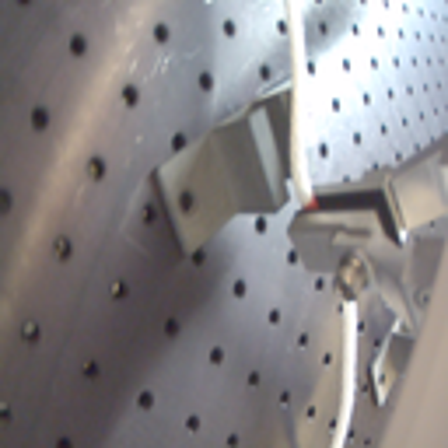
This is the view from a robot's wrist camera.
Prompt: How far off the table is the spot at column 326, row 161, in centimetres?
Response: Relative to the table, the height of the spot at column 326, row 161 is 0.0 cm.

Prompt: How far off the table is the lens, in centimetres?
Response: The camera is 12.6 cm above the table.

